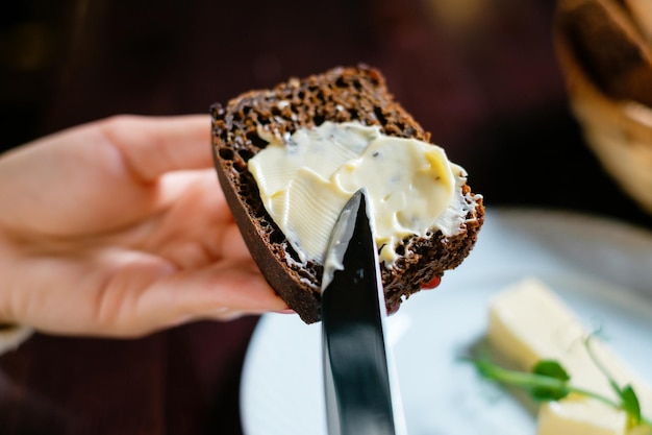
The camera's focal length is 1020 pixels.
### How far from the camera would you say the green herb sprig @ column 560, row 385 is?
It's roughly 13.6 inches from the lens.

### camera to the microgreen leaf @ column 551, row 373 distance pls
That's 13.9 inches.

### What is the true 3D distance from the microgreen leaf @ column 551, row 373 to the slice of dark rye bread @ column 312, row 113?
About 4.8 inches, straight-line.

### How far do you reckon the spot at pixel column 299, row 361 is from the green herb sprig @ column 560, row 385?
roughly 3.5 inches

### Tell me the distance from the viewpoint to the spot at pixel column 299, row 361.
14.1 inches, roughly.

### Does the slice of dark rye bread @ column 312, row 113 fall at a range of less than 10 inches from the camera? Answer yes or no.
No.

